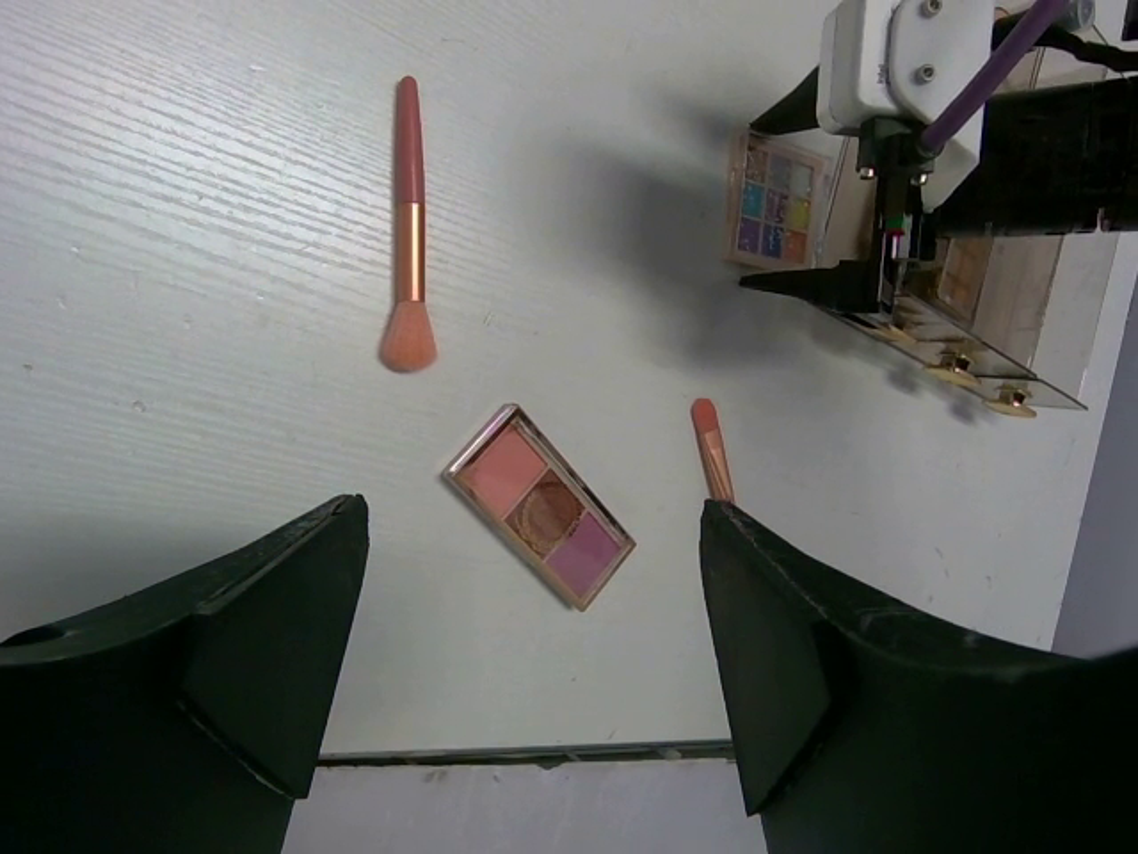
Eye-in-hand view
Across, is the pink-brown palette near x=516, y=479 bigger than 10 cm? True or false?
false
Give the depth of the pink-brown palette near x=516, y=479 relative to the camera. Tell me briefly.
Looks like 32.8 cm.
